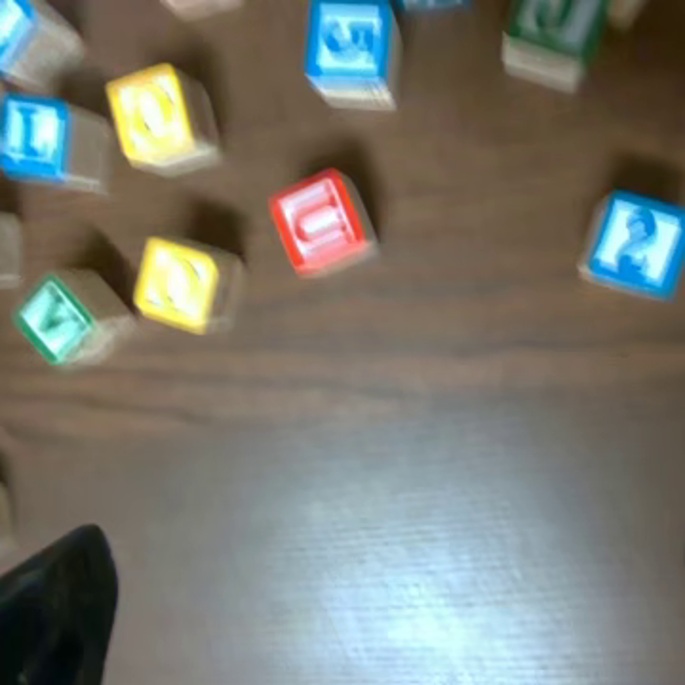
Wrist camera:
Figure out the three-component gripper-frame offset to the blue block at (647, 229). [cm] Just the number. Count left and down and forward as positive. (-9.2, -1.7, 14.2)
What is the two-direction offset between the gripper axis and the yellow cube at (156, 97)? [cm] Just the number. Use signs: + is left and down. (8.9, -5.7)
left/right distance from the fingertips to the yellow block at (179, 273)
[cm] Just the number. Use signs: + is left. 8.2
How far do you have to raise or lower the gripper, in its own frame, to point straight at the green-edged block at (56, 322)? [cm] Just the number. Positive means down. 3.0
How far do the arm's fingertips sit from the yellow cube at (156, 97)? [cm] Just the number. 21.3
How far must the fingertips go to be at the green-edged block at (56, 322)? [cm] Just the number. 21.8
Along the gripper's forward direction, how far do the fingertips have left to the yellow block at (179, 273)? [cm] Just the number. 16.3
